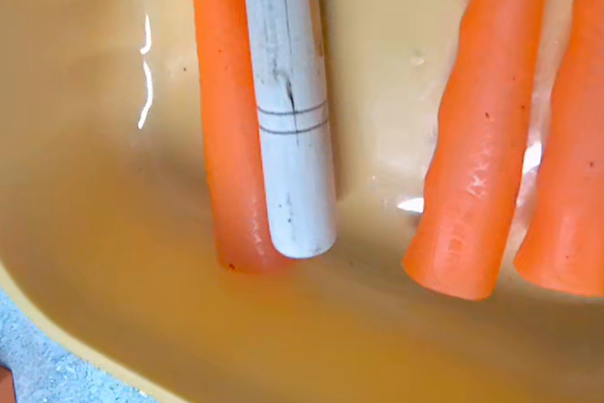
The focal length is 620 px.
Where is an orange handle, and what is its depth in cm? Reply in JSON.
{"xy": [451, 262], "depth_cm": 19.8}
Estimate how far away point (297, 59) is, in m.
0.186
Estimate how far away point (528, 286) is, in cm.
21.3
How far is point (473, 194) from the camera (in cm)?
18.7
